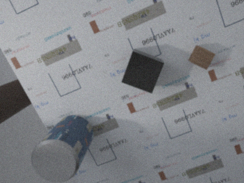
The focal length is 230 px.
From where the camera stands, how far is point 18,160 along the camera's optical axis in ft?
5.216

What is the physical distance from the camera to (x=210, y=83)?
403 mm

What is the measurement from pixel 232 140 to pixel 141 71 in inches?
9.25

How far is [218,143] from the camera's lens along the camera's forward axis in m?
0.432

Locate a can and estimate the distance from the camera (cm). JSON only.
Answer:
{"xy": [63, 149], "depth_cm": 34.0}

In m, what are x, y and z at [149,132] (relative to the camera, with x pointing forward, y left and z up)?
(0.439, -0.054, -0.080)

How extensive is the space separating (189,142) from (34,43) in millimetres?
345

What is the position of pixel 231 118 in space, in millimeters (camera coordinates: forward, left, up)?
(416, -210, -52)

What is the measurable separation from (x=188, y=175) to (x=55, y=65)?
0.341 m

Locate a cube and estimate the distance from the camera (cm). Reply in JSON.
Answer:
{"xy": [143, 71], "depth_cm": 35.6}

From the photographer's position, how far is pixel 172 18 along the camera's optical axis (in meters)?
0.382

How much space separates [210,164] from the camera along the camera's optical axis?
17.51 inches

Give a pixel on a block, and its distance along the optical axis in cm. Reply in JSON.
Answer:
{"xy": [201, 57], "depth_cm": 36.5}

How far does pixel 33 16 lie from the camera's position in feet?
1.325

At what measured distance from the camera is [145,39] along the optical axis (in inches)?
15.55

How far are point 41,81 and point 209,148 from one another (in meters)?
0.349

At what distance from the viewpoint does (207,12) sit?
37.3cm
